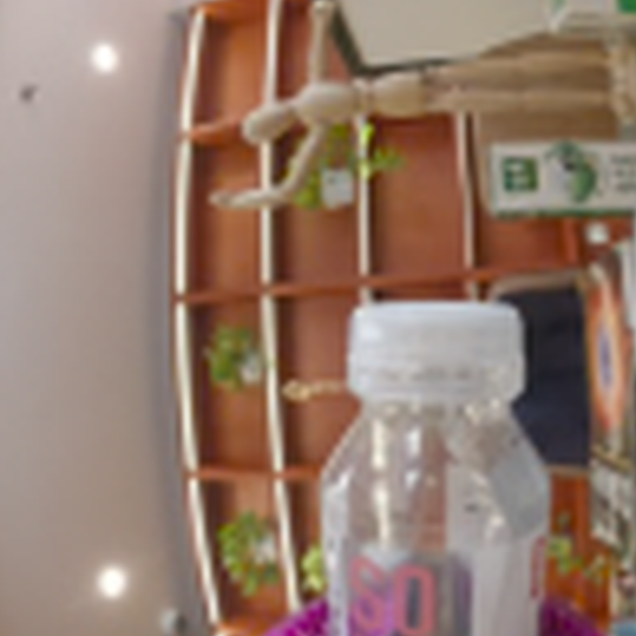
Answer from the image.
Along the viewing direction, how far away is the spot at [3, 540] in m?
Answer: Roughly 1.66 m.
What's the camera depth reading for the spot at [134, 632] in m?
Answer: Depth: 2.20 m.
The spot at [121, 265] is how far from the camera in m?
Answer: It's about 2.42 m away.
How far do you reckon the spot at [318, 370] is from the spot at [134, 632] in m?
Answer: They're about 1.49 m apart.
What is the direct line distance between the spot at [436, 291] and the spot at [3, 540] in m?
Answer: Somewhere around 1.98 m.
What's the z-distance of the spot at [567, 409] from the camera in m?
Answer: Looks like 0.93 m.
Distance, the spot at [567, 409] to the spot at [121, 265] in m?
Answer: Close to 2.02 m.
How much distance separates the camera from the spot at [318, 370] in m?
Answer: That's 2.57 m.
